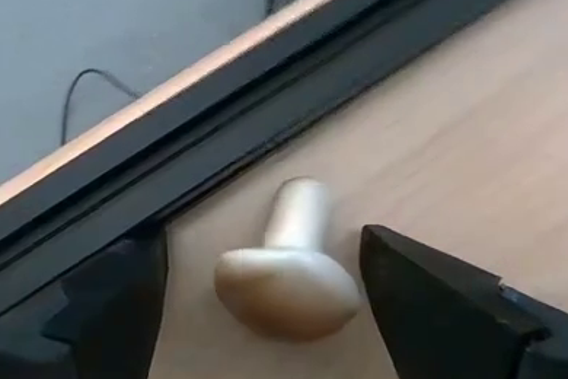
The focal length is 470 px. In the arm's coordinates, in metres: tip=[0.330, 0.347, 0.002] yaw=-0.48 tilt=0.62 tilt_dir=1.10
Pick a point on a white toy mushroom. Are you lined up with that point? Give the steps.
White toy mushroom: pixel (284, 280)
Where the gripper would land if it went straight down: (265, 254)
Offset right in the image ≈ 0.002 m
Offset up in the image ≈ -0.007 m
Image right, in the arm's axes = (cos(yaw), sin(yaw)) = (cos(-0.48), sin(-0.48)) = (0.887, -0.462)
Image up, in the arm's axes = (-sin(yaw), cos(yaw)) = (0.462, 0.887)
Move = offset right × image right + offset up × image up = 0.002 × (0.887, -0.462) + (-0.007) × (0.462, 0.887) = (-0.001, -0.007) m
New position = tip + move = (0.330, 0.347) + (-0.001, -0.007) = (0.329, 0.340) m
Distance to move = √((-0.001)² + (-0.007)²) = 0.007 m
Lined up (within 0.02 m)? 0.007 < 0.02, so yes
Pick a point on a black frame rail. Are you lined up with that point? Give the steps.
Black frame rail: pixel (188, 155)
Where the gripper would land if it went straight down: (265, 254)
Offset right in the image ≈ -0.017 m
Offset up in the image ≈ 0.020 m
Image right, in the arm's axes = (cos(yaw), sin(yaw)) = (cos(-0.48), sin(-0.48)) = (0.887, -0.462)
Image up, in the arm's axes = (-sin(yaw), cos(yaw)) = (0.462, 0.887)
Move = offset right × image right + offset up × image up = -0.017 × (0.887, -0.462) + 0.020 × (0.462, 0.887) = (-0.006, 0.026) m
New position = tip + move = (0.330, 0.347) + (-0.006, 0.026) = (0.324, 0.373) m
Distance to move = √((-0.006)² + 0.026²) = 0.027 m
Lined up (within 0.02 m)? 0.027 ≥ 0.02, so no
